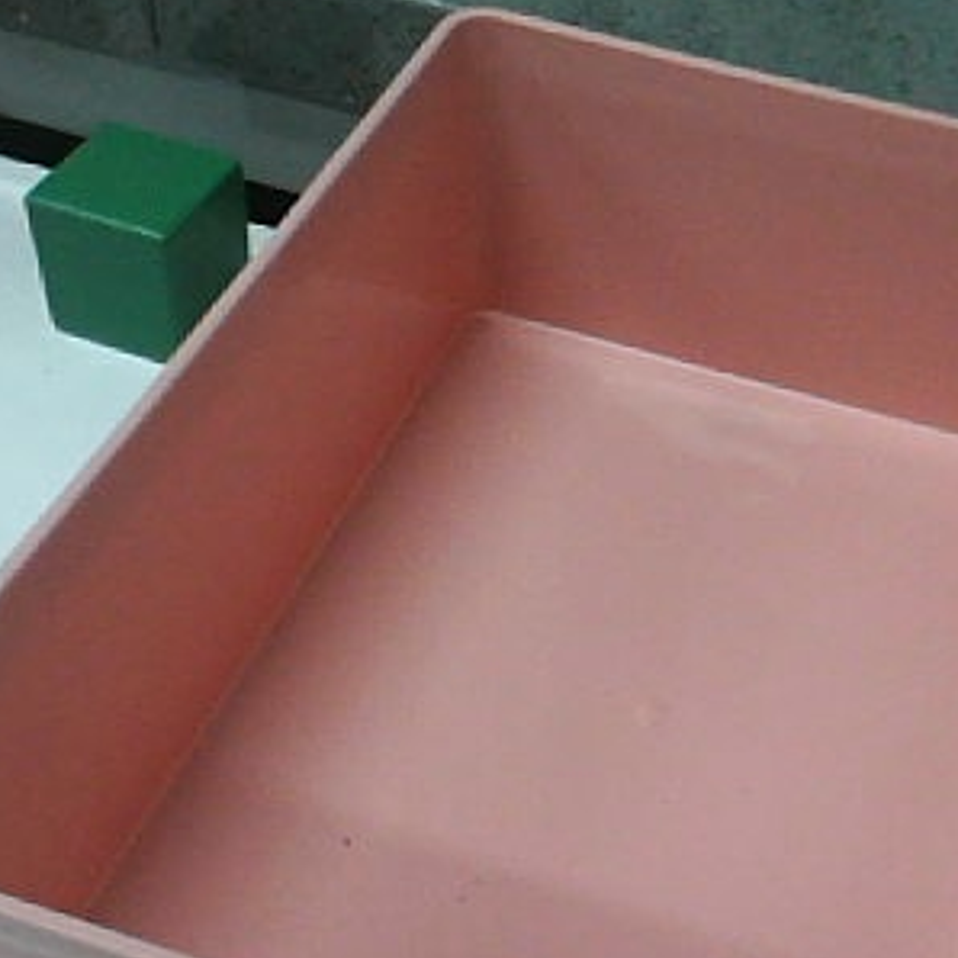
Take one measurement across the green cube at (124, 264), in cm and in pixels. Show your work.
True span: about 6.8 cm
Endpoints: (101, 343), (163, 136)
Span in pixels = sqrt((163 - 101)^2 + (343 - 136)^2) = 216 px
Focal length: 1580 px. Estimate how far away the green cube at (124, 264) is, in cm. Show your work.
Distance = focal length * true span / span in pixels = 1580 * 6.8 / 216 = 49.7 cm
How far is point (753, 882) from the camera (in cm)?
39.8
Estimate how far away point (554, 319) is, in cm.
53.2
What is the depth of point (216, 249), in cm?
50.7
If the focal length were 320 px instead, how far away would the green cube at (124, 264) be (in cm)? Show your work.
Distance = focal length * true span / span in pixels = 320 * 6.8 / 216 = 10.1 cm
